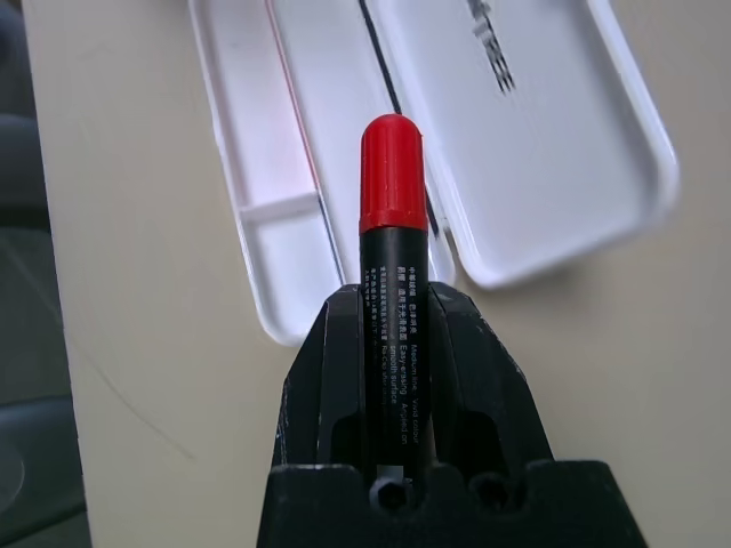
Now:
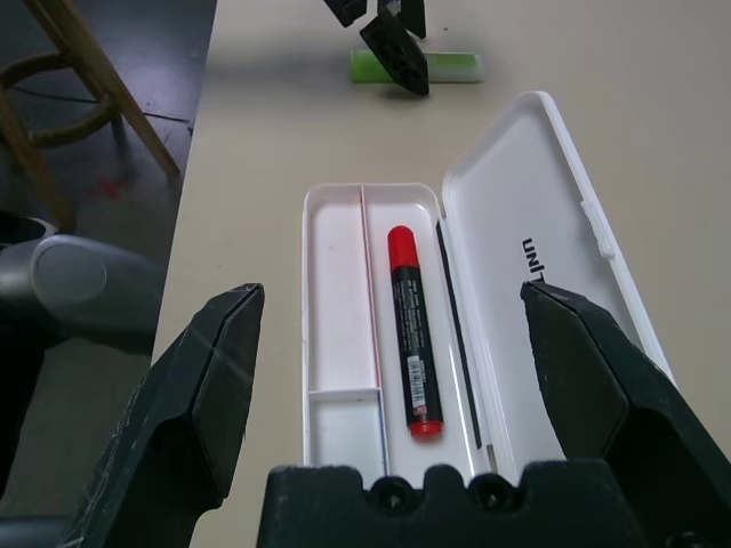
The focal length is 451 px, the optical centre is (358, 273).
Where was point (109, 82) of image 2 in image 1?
out of view
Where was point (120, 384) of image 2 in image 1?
hidden
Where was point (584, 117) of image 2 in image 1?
out of view
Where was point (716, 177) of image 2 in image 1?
out of view
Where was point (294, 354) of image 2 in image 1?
[215, 173]
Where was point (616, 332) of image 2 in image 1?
on the gripper
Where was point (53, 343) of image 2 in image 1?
out of view
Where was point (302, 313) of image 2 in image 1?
[214, 125]
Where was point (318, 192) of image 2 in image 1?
out of view
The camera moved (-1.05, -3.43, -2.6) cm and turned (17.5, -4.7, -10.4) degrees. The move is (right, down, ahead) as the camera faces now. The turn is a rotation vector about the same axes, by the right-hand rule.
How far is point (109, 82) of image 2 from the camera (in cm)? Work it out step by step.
Match in image 1: out of view, so can't triangulate
Depth by eye ≈ 100.9 cm
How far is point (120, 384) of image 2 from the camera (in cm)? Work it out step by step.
Match in image 1: hidden, so can't triangulate
Depth by eye ≈ 100.3 cm
